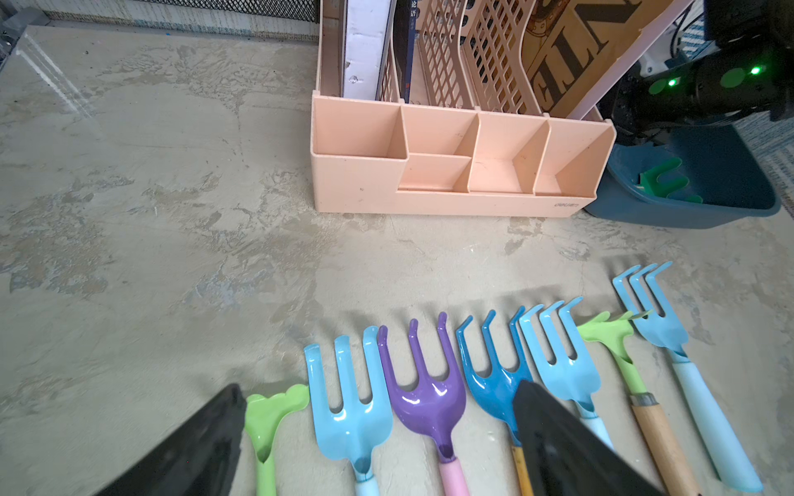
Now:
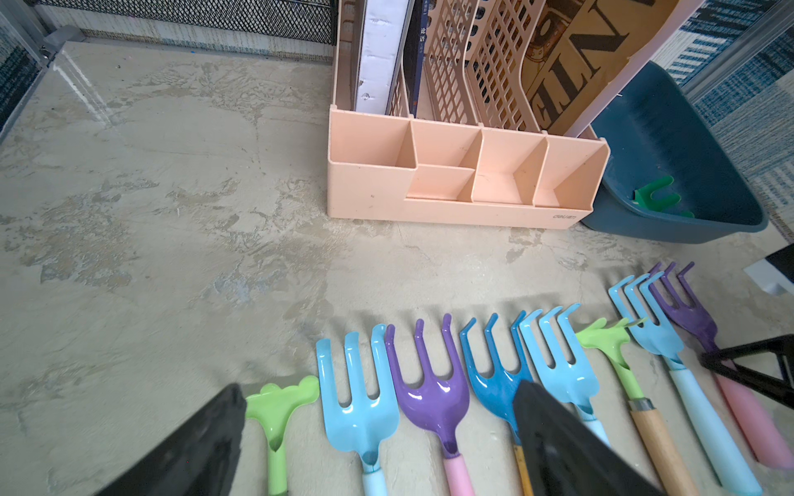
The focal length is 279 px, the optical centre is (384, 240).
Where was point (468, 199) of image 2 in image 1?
[464, 189]
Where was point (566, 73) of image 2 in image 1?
[570, 48]
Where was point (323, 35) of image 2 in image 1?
[307, 12]
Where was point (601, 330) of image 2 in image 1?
[604, 323]
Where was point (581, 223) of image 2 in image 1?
[583, 211]
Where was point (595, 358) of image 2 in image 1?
[597, 352]
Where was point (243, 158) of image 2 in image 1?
[224, 150]
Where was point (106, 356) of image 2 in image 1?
[84, 368]
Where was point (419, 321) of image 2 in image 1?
[413, 321]
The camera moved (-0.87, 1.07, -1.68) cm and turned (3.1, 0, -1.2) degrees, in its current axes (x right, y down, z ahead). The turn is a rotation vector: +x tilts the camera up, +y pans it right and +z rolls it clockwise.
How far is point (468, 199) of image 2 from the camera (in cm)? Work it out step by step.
Same point in image 1: (464, 189)
Lens distortion: small
Corrected for the turn = (464, 189) rotated by (-3.1, 0, 1.2) degrees = (464, 206)
Disparity in y = 206 - 199 = 7 px, too small to triangulate
Estimated depth: about 31.9 cm
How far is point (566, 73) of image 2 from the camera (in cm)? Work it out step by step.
Same point in image 1: (570, 48)
Lens distortion: small, but non-square pixels can throw off triangulation
Estimated depth: about 31.4 cm
